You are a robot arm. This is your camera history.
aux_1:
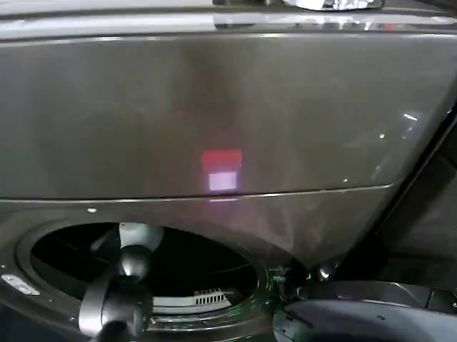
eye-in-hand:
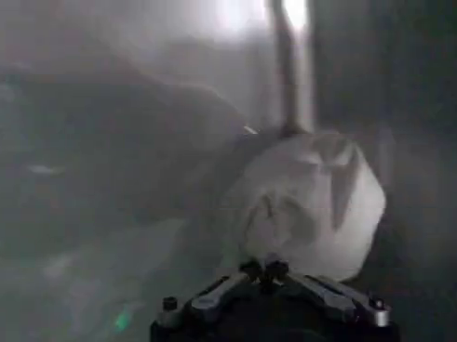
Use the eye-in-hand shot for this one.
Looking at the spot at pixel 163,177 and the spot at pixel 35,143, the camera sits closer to the spot at pixel 35,143.
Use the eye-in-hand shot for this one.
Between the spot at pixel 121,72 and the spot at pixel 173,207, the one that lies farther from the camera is the spot at pixel 173,207.
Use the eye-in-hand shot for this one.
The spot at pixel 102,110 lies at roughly 243 mm from the camera.
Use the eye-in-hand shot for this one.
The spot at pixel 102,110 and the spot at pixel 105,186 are 61 mm apart.
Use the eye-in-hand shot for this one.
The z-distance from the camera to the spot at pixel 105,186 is 256 mm.
